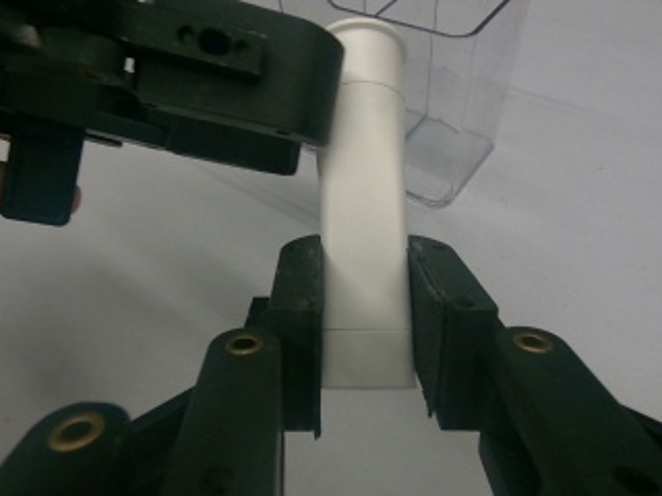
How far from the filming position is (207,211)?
0.230m

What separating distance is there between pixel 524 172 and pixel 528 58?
0.100 meters

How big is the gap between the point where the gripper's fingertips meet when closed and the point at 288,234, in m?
0.108

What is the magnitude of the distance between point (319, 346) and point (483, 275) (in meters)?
0.132

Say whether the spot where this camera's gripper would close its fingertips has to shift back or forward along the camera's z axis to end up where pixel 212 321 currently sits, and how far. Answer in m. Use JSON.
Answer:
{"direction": "forward", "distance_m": 0.079}

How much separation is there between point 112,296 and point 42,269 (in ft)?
0.151

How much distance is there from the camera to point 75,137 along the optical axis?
0.127m

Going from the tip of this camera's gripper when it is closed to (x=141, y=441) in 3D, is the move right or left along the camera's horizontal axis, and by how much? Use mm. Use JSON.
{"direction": "left", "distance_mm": 33}

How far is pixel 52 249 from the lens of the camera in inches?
8.91

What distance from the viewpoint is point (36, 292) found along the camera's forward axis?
211 mm

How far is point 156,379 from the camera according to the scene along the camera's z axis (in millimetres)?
179

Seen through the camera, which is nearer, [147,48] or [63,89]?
[147,48]

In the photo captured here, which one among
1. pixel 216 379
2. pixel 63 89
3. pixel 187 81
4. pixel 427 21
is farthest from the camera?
pixel 427 21

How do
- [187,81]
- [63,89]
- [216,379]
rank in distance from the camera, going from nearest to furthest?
[216,379]
[187,81]
[63,89]

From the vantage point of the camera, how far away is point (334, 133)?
9.0 cm

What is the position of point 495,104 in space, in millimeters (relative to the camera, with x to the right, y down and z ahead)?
(74, -65, 204)

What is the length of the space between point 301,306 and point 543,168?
0.193 meters

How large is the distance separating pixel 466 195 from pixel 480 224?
0.019 metres

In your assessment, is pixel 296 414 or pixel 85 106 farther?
pixel 85 106

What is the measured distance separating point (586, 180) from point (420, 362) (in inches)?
7.03

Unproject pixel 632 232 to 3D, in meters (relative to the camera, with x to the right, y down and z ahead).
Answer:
(0.131, -0.007, 0.196)

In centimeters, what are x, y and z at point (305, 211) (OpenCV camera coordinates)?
(-1.3, -1.8, 22.3)

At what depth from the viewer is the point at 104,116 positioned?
0.126 metres

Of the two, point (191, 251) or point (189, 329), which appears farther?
point (191, 251)

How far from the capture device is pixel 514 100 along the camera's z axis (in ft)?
0.843

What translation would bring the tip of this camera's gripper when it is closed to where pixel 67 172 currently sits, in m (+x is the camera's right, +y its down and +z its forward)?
(-0.082, -0.028, 0.014)

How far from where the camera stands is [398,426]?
15.9 centimetres
